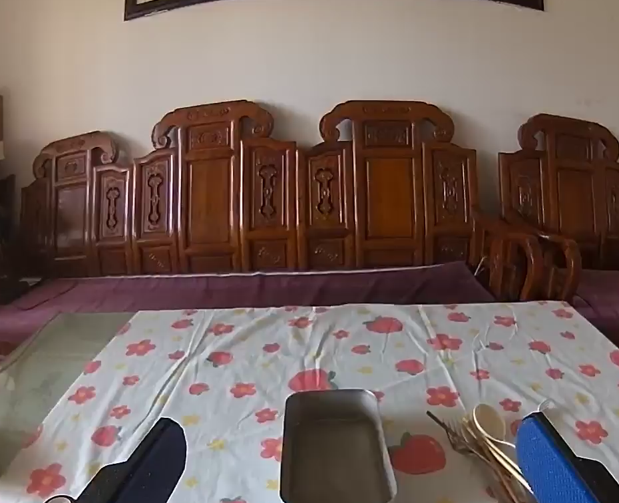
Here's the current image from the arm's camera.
Operator: Out of the spot at column 120, row 458 and the spot at column 506, row 229, which one is the farther away?
[a] the spot at column 120, row 458
[b] the spot at column 506, row 229
Robot: [b]
Operator: Say the depth of the spot at column 476, row 3.
[a] 4.22 meters
[b] 2.41 meters
[c] 1.38 meters
Robot: [c]
Operator: Do you think the spot at column 100, row 502 or the spot at column 455, row 39 is closer to the camera?
[a] the spot at column 100, row 502
[b] the spot at column 455, row 39
Robot: [a]
Operator: The spot at column 100, row 502 is how far from the spot at column 257, row 193?
[a] 2.67 meters
[b] 0.90 meters
[c] 1.55 meters
Robot: [c]
Operator: Tell me how far it is between the spot at column 476, row 3 and the spot at column 506, row 229.
[a] 1.46 meters
[b] 1.00 meters
[c] 2.12 meters
[d] 0.69 meters
Robot: [b]
Operator: What's the z-distance of the spot at column 598, row 38 from the camera?
[a] 0.92 meters
[b] 1.33 meters
Robot: [b]
Operator: How far is the spot at column 257, row 193 from where the picture was taken?
[a] 0.98 meters
[b] 1.58 meters
Robot: [b]
